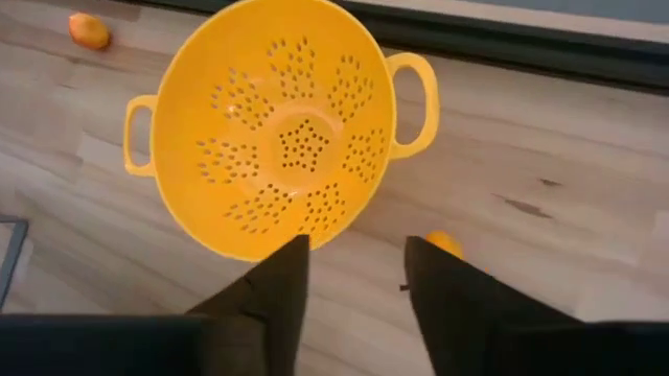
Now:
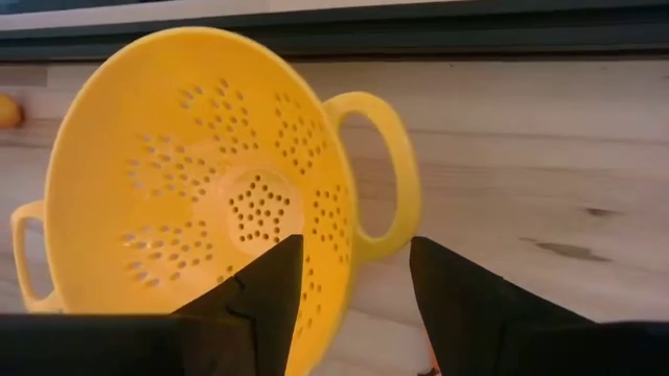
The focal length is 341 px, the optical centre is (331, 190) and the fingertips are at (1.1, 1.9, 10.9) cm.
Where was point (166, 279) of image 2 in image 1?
[220, 181]
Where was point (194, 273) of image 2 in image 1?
[242, 183]
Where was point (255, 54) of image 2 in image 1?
[342, 20]
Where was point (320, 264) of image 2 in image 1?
[346, 187]
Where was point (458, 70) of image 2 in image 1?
[456, 65]
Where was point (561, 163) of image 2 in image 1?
[530, 145]
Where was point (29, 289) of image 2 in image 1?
[131, 159]
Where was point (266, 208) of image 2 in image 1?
[308, 144]
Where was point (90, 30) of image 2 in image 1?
out of view
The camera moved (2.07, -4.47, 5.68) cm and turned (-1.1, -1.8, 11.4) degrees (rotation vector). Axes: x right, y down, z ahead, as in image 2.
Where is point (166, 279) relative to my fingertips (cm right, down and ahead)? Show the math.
Match in image 1: (220, 181)
Lens distortion: small
Without the rotation = (220, 181) rotated by (1.1, 1.8, -11.4) degrees = (231, 195)
Parallax in y = 195 - 279 = -84 px
Pixels from centre = 195 - 190 = 5 px
Depth = (focal length · move down - pixels from centre · move ahead) / parallax = (341 · (-4.47) - 5 · 5.68) / (-84) = (-1524.27 - 28.4) / (-84) = -1552.67 / (-84) = 18.5 cm
Right of the camera = (x - centre x) · depth / focal length = (166 - 331) · 18.5 / 341 = -9.0 cm
Down from the camera = (y - centre y) · depth / focal length = (279 - 190) · 18.5 / 341 = 4.8 cm
Offset = (right, down, depth) - fingertips = (-9.0, 4.8, 18.5) - (1.1, 1.9, 10.9) = (-10.1, 2.9, 7.6) cm
If I closed now, would that point be between the fingertips? no
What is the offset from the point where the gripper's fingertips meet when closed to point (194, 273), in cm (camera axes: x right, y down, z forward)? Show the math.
Match in image 1: (242, 183)
Lens distortion: small
Without the rotation = (242, 183) rotated by (1.1, 1.8, -11.4) degrees = (253, 193)
Parallax in y = 193 - 273 = -80 px
Pixels from centre = 193 - 190 = 3 px
Depth = (focal length · move down - pixels from centre · move ahead) / parallax = (341 · (-4.47) - 3 · 5.68) / (-80) = (-1524.27 - 17.04) / (-80) = -1541.31 / (-80) = 19.3 cm
Right of the camera = (x - centre x) · depth / focal length = (194 - 331) · 19.3 / 341 = -7.8 cm
Down from the camera = (y - centre y) · depth / focal length = (273 - 190) · 19.3 / 341 = 4.7 cm
Offset = (right, down, depth) - fingertips = (-7.8, 4.7, 19.3) - (1.1, 1.9, 10.9) = (-8.9, 2.8, 8.4) cm
If I closed now, would that point be between the fingertips? no
